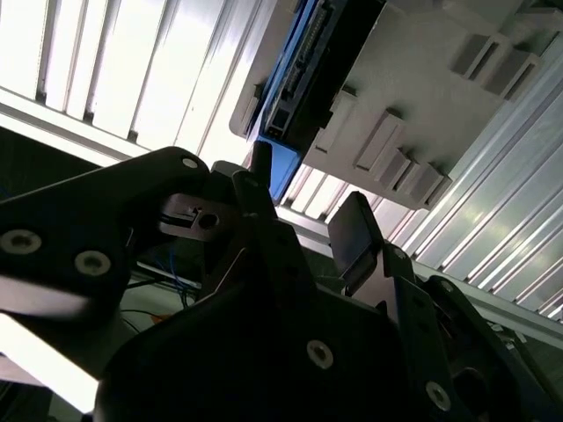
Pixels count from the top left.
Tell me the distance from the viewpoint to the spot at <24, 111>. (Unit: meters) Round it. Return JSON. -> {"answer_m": 0.30}
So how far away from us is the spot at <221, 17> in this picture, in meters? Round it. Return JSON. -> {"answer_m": 0.27}
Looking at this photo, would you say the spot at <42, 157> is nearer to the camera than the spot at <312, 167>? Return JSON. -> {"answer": false}
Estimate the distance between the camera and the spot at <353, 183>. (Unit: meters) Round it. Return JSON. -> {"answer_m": 0.33}
